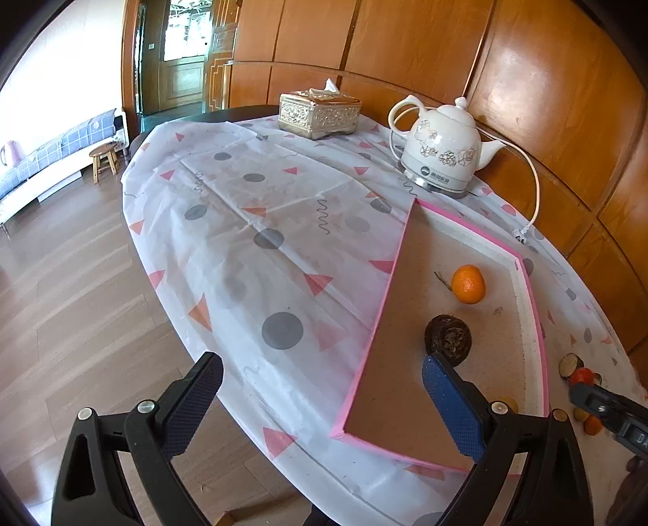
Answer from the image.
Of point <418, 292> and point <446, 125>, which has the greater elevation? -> Point <446, 125>
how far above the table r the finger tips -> 4.7cm
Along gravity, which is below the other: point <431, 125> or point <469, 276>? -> Point <469, 276>
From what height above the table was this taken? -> 16.8cm
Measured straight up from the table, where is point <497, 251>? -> 1.7cm
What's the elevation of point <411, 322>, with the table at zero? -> 0.0cm
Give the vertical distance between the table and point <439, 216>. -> 2.0cm
